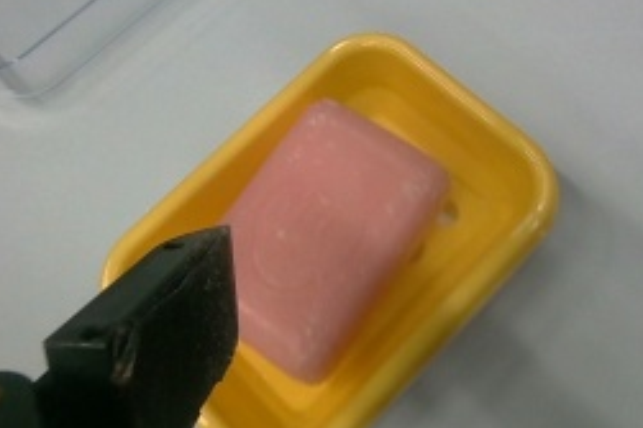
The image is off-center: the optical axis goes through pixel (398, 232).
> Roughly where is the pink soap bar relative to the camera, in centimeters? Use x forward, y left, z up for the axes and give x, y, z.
(16.5, 1.9, 0.5)
